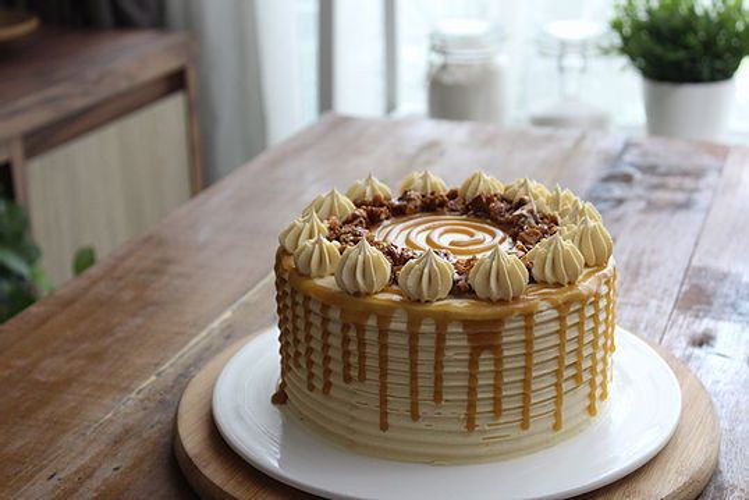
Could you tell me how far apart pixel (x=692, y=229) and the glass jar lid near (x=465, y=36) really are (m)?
0.60
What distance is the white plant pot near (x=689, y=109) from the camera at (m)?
2.16
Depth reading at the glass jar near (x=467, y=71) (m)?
2.21
